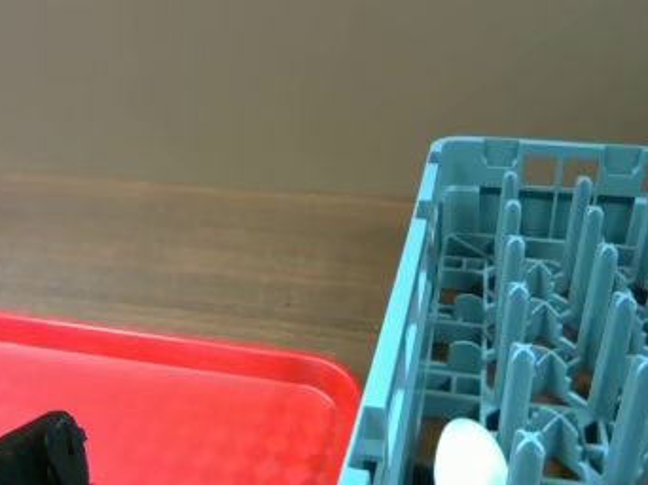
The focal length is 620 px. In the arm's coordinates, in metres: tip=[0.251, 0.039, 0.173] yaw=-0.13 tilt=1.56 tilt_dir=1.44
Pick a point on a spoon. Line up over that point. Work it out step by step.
Spoon: at (467, 484)
Where the gripper would land: below the image
Gap right in the image ≈ 0.038 m
Gap up in the image ≈ 0.110 m
Image right, in the arm's axes = (cos(yaw), sin(yaw)) = (cos(-0.13), sin(-0.13)) = (0.992, -0.130)
Image up, in the arm's axes = (-sin(yaw), cos(yaw)) = (0.130, 0.992)
Move = gap right · image right + gap up · image up = 0.038 · (0.992, -0.130) + 0.110 · (0.130, 0.992) = (0.052, 0.104) m
Goal = tip + move = (0.251, 0.039) + (0.052, 0.104) = (0.303, 0.143) m
Length of the move = √(0.052² + 0.104²) = 0.116 m
Lined up before moving (within 0.02 m)? 0.116 ≥ 0.02, so no
